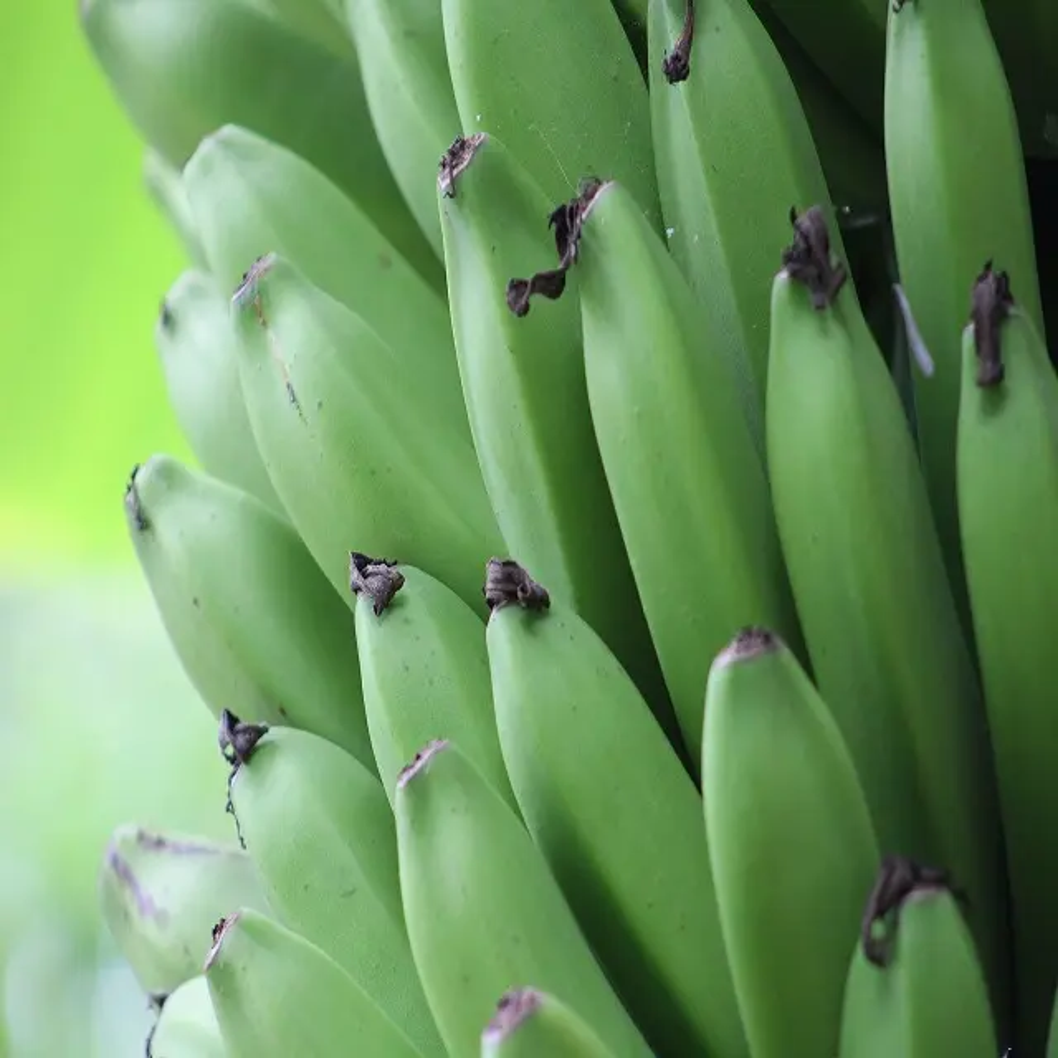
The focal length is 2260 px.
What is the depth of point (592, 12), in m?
0.455
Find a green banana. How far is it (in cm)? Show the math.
Location: (880, 579)
Opposite edges: (800, 215), (999, 1002)
Size in pixels = sqrt((999 - 800)^2 + (1002 - 215)^2) = 812 px
True size: about 14.0 cm
Distance = focal length * true size / size in pixels = 2260 * 14.0 / 812 = 39.0 cm
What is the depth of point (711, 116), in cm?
42.6
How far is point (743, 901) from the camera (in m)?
0.366
